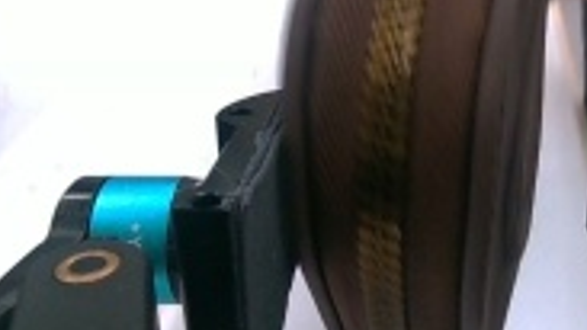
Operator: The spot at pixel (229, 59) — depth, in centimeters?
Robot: 37.0 centimeters
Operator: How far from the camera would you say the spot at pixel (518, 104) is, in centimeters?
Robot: 8.7 centimeters
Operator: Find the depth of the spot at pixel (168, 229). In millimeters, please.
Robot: 85 millimeters
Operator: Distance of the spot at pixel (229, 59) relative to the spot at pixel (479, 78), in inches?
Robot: 11.8 inches
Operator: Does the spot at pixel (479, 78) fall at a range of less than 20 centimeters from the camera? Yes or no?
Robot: yes
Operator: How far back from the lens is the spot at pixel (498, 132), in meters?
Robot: 0.080 meters
